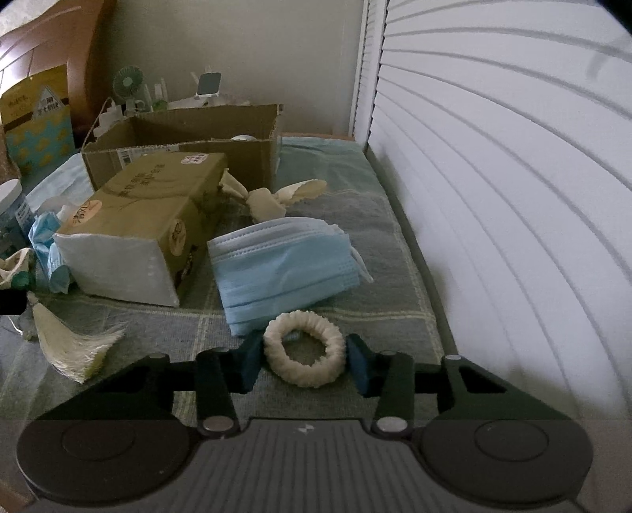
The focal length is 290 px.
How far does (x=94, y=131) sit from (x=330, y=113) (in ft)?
2.547

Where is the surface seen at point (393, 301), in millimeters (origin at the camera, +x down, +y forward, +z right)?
(21, 197, 56)

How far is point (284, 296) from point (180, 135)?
32.4cm

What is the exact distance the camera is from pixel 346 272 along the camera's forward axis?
0.563ft

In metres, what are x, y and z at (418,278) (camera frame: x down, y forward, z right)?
(0.006, 0.219, 0.083)

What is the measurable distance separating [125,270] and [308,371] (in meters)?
0.126

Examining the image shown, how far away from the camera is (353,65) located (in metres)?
0.752

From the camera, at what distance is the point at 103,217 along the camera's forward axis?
15.3 centimetres

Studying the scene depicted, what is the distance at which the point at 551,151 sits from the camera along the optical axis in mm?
95

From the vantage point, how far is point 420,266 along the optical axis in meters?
0.241

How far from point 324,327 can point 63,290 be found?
0.202 m

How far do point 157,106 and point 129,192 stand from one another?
70.0 centimetres

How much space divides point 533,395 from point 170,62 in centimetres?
113.4

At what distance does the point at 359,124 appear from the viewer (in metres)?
0.793

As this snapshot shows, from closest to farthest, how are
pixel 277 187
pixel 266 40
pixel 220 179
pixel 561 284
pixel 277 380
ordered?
1. pixel 561 284
2. pixel 277 380
3. pixel 220 179
4. pixel 277 187
5. pixel 266 40

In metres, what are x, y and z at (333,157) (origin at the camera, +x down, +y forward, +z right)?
(-0.152, 0.373, 0.029)

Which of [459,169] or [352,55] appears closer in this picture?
[459,169]

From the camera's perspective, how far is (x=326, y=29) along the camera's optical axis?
0.683 metres

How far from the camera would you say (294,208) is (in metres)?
0.264

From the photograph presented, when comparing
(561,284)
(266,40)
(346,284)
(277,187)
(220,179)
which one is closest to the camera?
(561,284)

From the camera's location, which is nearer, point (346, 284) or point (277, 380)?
point (277, 380)

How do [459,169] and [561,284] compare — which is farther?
[459,169]

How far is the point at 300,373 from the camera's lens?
138 mm
